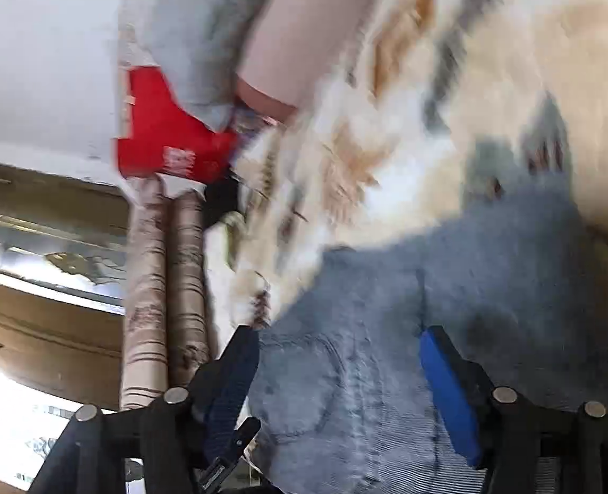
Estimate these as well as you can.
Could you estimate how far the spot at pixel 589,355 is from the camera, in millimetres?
83
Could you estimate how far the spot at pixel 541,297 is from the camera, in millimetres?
114
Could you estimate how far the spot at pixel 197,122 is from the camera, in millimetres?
780
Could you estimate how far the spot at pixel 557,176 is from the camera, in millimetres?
118
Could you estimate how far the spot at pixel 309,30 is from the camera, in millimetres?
509
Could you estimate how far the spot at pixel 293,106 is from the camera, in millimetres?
685
